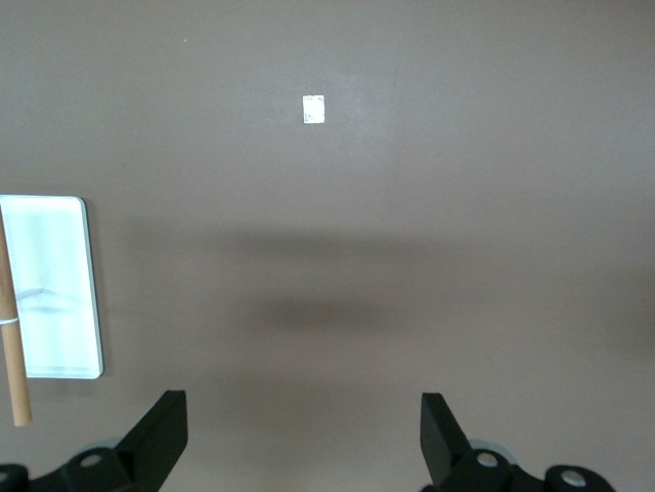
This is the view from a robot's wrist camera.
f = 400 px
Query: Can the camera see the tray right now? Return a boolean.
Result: True
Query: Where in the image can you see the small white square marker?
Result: [313, 109]
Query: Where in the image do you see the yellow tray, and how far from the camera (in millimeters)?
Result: Not visible
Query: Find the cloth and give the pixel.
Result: Not in view
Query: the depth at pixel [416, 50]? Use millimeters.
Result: About 440 millimetres
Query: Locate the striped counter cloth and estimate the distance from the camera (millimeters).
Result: No striped counter cloth in this image
